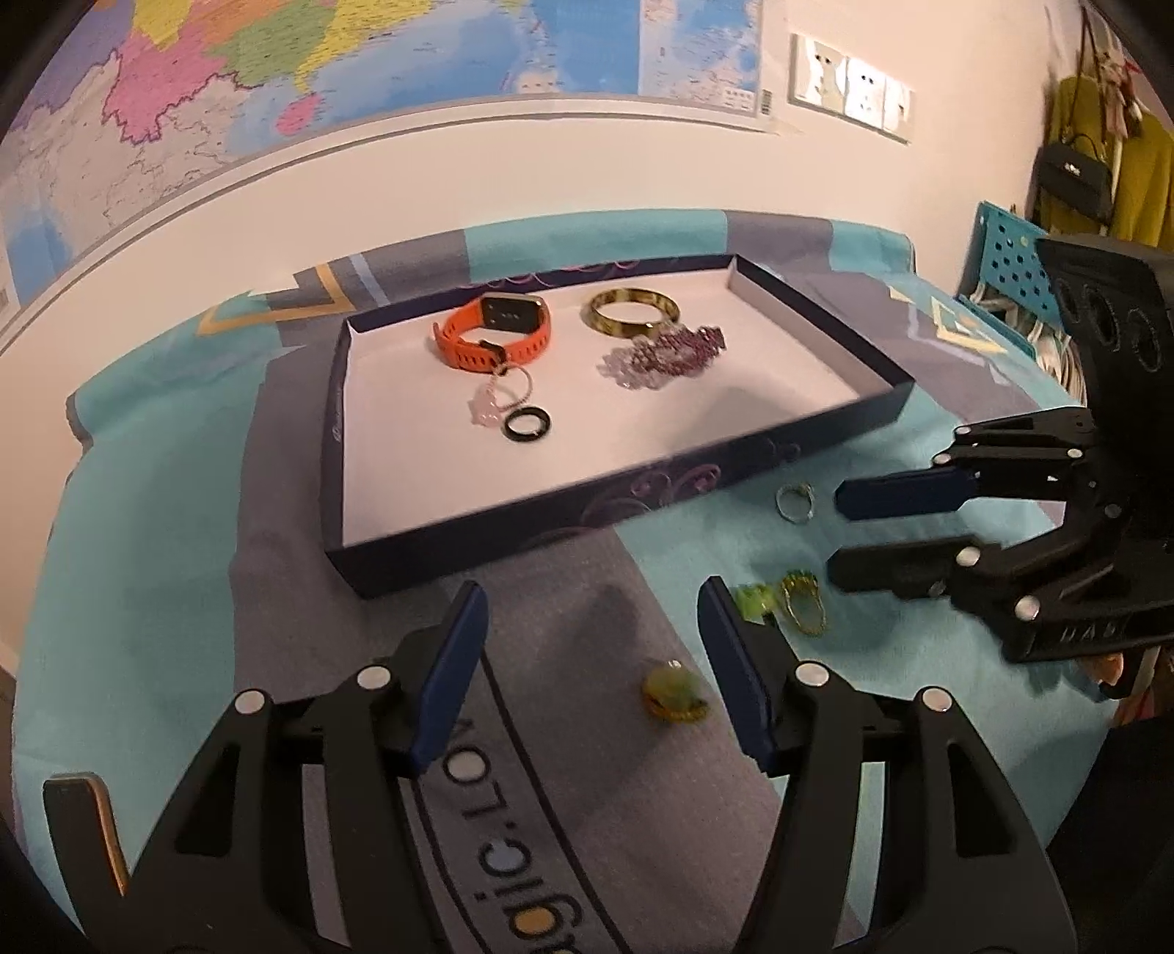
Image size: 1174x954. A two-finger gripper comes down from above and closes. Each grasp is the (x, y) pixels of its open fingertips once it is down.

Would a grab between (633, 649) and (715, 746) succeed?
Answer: Yes

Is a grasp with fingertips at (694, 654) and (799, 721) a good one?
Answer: No

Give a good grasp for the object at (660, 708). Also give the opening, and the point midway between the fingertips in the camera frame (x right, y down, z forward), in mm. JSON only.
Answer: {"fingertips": [[619, 659], [730, 735]], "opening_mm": 44, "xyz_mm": [26, 71, 128]}

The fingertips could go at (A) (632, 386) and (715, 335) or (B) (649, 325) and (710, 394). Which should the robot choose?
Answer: A

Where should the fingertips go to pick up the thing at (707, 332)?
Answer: [[618, 376], [735, 349]]

